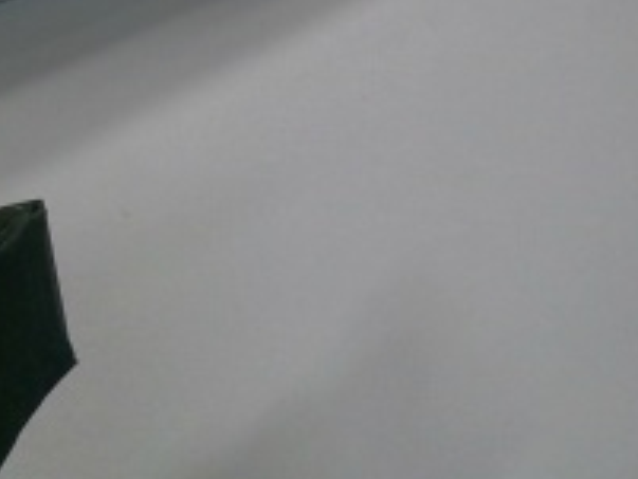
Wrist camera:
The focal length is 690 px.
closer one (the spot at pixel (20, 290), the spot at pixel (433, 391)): the spot at pixel (20, 290)
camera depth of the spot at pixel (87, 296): 169 millimetres
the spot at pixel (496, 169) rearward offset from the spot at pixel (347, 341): 45 millimetres
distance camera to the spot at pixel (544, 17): 272 millimetres
